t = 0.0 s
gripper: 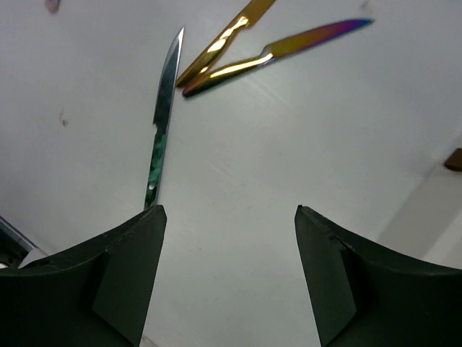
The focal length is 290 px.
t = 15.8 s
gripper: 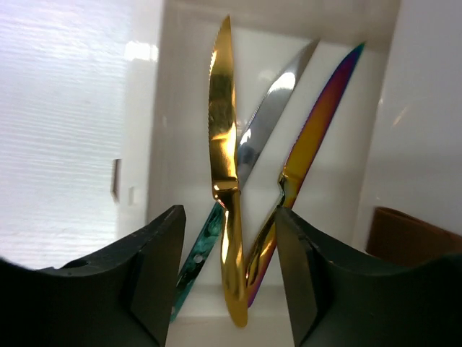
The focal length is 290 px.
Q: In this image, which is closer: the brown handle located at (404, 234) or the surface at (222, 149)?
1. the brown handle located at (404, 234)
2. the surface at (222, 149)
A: 1
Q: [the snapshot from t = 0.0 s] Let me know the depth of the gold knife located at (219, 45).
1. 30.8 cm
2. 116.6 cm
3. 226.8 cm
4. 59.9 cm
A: 1
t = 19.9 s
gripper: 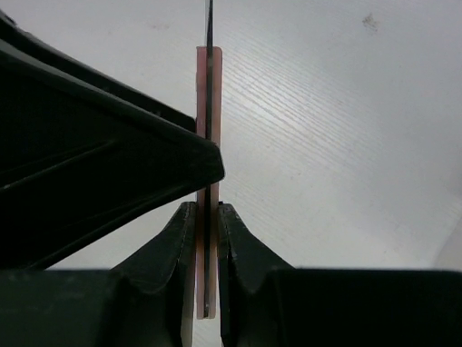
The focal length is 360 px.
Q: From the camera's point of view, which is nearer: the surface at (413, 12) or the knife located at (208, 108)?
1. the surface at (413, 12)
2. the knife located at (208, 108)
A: 2
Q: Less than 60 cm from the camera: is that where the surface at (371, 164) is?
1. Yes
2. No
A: 1
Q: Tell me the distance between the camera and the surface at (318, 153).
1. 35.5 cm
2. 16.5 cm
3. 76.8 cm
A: 1
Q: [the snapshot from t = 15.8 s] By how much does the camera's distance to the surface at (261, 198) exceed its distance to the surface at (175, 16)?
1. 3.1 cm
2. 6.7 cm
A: 1
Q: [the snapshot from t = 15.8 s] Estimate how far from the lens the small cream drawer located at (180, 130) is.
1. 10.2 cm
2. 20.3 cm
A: 2
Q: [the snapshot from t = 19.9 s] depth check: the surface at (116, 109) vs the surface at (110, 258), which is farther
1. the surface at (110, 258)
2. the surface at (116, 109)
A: 1
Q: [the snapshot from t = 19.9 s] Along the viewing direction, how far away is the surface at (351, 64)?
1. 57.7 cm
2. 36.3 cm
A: 2
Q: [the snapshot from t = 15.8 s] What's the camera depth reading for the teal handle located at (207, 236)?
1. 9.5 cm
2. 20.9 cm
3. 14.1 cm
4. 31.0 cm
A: 2
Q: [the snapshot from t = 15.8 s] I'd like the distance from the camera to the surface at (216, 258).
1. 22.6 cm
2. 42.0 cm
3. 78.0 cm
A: 1
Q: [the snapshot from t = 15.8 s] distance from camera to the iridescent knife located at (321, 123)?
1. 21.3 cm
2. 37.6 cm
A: 1
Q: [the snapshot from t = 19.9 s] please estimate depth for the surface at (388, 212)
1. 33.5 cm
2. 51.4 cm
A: 1
